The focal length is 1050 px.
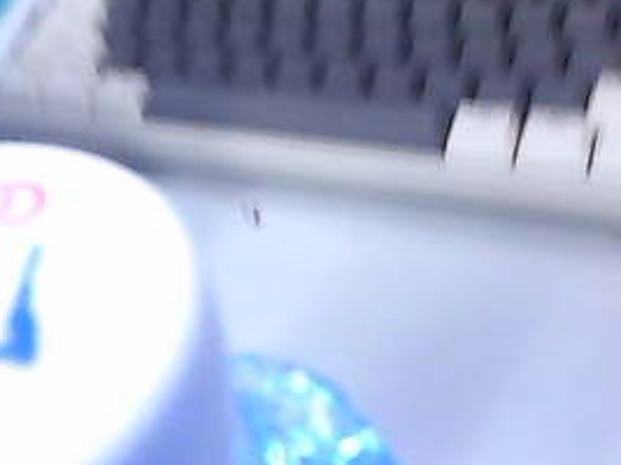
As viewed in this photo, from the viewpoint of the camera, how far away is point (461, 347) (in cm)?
35.3

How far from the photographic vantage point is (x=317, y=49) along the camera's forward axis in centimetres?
41.1

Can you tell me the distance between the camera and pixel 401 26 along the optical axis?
411 mm

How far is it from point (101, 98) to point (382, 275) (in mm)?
137

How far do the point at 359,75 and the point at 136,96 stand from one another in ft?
0.30

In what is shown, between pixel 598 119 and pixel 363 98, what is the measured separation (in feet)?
0.27

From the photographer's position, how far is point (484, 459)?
0.32 meters

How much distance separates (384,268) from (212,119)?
0.09 m

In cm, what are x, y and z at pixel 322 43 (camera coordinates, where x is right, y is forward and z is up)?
(0.5, 41.3, 7.4)

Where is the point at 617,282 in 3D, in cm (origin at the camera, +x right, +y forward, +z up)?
(10.1, 36.6, -1.6)

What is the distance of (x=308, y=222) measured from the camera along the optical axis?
0.40 m

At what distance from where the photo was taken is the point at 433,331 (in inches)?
14.14

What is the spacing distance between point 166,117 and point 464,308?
13.7 cm

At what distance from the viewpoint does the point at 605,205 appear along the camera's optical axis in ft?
1.18

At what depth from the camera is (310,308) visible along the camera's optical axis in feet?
1.22

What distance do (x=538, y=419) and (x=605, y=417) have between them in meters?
0.02

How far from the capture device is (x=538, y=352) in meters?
0.35

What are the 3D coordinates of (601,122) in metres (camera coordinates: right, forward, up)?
(0.097, 0.366, 0.038)
